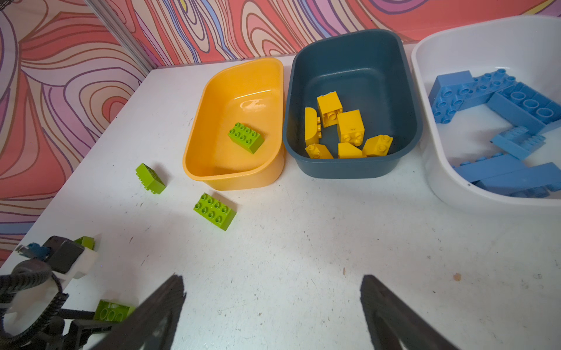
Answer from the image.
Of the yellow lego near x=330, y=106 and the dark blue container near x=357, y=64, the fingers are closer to the yellow lego.
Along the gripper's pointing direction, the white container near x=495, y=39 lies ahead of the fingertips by twenty-five centimetres.
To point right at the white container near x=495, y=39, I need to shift thirty-one centimetres right and twelve centimetres up.
